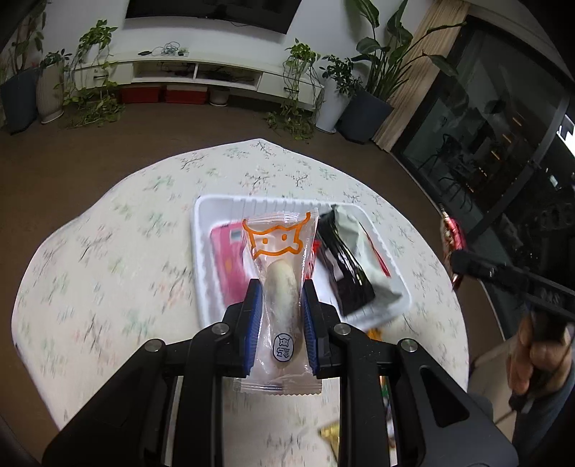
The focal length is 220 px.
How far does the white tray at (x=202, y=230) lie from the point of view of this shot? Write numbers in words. Nine inches
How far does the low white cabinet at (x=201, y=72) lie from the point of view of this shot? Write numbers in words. Fifty-two inches
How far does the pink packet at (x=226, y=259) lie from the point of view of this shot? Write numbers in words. Nine inches
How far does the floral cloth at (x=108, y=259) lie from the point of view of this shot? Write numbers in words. Seven inches
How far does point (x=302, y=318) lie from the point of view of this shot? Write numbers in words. Four inches
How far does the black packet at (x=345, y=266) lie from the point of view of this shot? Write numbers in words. Ten inches
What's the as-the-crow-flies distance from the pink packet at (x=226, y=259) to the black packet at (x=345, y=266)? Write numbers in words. Six inches
